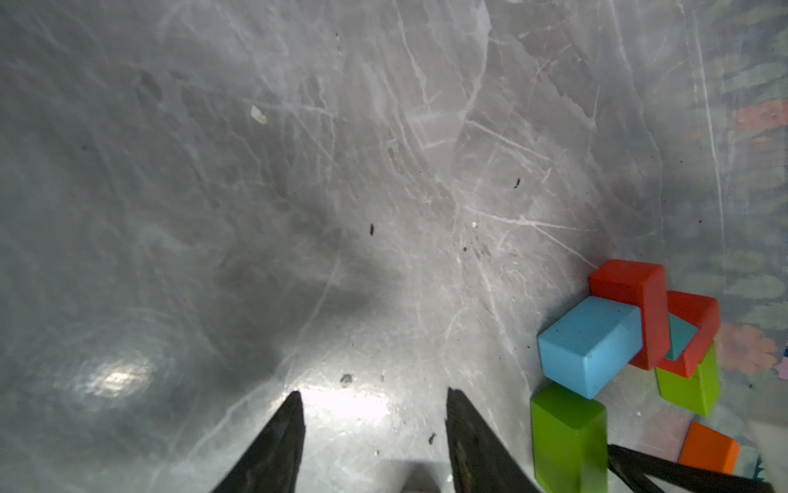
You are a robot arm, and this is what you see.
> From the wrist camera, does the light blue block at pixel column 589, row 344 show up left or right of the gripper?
right
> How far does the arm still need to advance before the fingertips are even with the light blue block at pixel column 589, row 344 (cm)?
5.2 cm
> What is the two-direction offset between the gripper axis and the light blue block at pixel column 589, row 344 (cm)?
right: 11.5 cm / down: 2.7 cm
